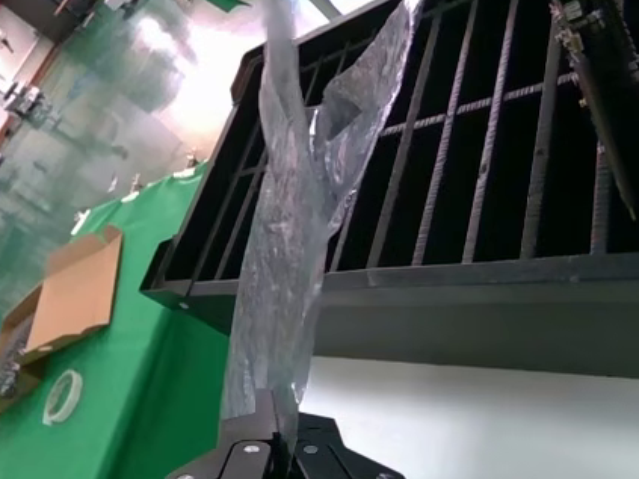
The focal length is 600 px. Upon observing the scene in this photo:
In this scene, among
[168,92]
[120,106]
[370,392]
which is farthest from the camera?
[120,106]

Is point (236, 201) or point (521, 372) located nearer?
point (521, 372)

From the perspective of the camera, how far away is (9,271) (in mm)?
4481

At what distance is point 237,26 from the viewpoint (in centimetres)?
369.3

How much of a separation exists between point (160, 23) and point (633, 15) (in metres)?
5.219

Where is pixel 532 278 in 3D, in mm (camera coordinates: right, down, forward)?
(109, 20, 323)

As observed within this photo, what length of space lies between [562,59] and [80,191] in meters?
4.305

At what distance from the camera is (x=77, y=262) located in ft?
3.908

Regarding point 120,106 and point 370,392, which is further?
point 120,106

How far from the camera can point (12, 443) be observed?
103.7 centimetres

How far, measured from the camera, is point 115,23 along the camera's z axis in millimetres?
6364

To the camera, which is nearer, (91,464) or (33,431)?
(91,464)

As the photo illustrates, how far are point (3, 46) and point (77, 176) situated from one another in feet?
11.966

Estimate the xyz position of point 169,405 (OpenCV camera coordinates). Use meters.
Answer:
(-0.225, 0.249, 0.890)

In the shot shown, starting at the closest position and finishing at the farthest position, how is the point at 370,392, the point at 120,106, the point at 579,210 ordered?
1. the point at 579,210
2. the point at 370,392
3. the point at 120,106

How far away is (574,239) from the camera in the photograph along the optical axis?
0.387 m

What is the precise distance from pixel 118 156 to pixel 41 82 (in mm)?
4230

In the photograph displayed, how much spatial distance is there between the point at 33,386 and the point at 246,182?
727 millimetres

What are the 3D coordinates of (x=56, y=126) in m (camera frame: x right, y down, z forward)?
(-2.729, -1.170, 5.827)

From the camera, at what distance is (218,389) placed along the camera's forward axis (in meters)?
0.950

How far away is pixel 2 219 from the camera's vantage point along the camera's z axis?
5467 millimetres

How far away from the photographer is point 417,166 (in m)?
0.484

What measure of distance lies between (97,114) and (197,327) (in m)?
4.602
